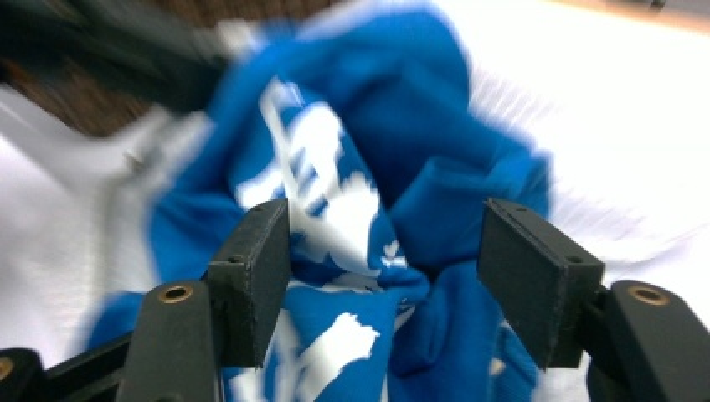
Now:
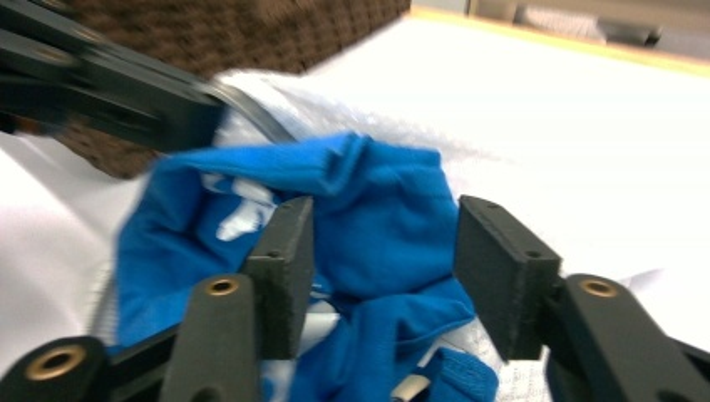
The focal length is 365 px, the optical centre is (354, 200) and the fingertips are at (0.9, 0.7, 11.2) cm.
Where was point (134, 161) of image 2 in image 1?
[110, 119]
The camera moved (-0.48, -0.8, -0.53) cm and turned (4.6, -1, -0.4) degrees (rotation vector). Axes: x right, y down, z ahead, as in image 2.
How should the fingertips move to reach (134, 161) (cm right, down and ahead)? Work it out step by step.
Match in image 1: (110, 119)
Lens distortion: small
Corrected for the turn = (110, 119) rotated by (-4.6, 1, 0.4) degrees = (123, 148)
Shift in y = 148 - 161 = -13 px
Pixels from centre = 148 - 200 = -52 px
Depth = (focal length * move down - pixels from centre * move ahead) / shift = (365 * (-0.8) - (-52) * (-0.53)) / (-13) = (-292 - 27.56) / (-13) = -319.56 / (-13) = 24.6 cm
Right of the camera = (x - centre x) * depth / focal length = (134 - 354) * 24.6 / 365 = -14.8 cm
Down from the camera = (y - centre y) * depth / focal length = (161 - 200) * 24.6 / 365 = -2.6 cm
From the fingertips = (right, down, depth) - fingertips = (-14.8, -2.6, 24.6) - (0.9, 0.7, 11.2) = (-15.7, -3.3, 13.4) cm
Would closing now pinch that exact spot? no
